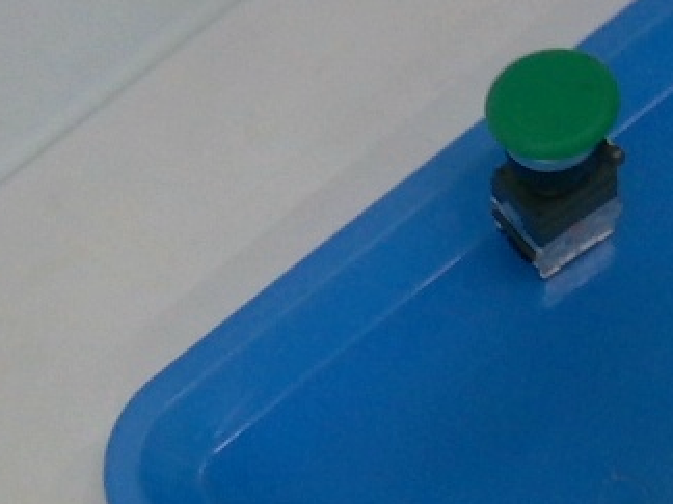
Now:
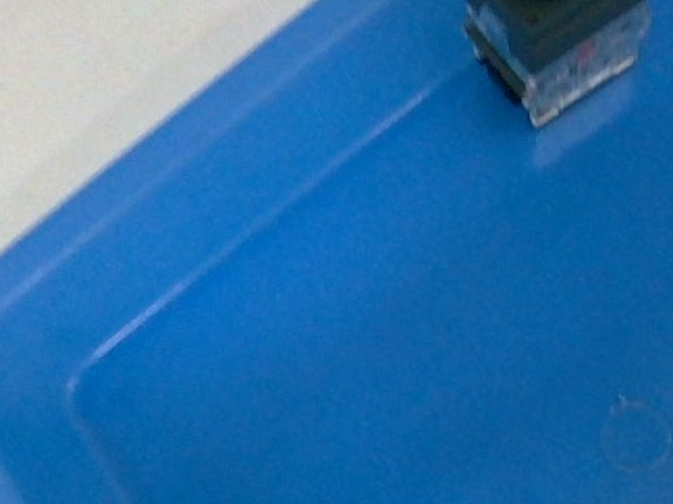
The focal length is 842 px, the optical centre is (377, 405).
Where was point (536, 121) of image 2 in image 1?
[544, 274]
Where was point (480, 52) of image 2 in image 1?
[502, 226]
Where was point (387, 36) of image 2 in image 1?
[435, 217]
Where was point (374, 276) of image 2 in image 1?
[428, 387]
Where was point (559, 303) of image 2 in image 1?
[564, 405]
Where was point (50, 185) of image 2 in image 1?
[179, 320]
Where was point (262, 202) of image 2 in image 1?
[344, 333]
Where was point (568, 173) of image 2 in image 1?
[567, 311]
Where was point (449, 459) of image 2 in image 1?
out of view
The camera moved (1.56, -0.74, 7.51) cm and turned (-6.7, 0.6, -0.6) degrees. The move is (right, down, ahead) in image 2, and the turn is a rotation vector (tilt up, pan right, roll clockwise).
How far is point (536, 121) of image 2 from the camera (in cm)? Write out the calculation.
Same point in image 1: (544, 274)
Lens distortion: small
Without the rotation = (544, 274) rotated by (6.7, -0.6, 0.6) degrees = (541, 173)
Shift in y = 173 - 121 = 52 px
Pixels from centre = 173 - 405 = -232 px
Depth = (focal length * move down - pixels from centre * move ahead) / shift = (842 * (-0.74) - (-232) * 7.51) / 52 = (-623.08 - (-1742.32)) / 52 = 1119.24 / 52 = 21.5 cm
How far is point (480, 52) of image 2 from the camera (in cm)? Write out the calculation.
Same point in image 1: (502, 226)
Lens distortion: small
Without the rotation = (502, 226) rotated by (6.7, -0.6, 0.6) degrees = (499, 122)
Shift in y = 122 - 52 = 70 px
Pixels from centre = 122 - 405 = -283 px
Depth = (focal length * move down - pixels from centre * move ahead) / shift = (842 * (-0.74) - (-283) * 7.51) / 70 = (-623.08 - (-2125.33)) / 70 = 1502.25 / 70 = 21.5 cm
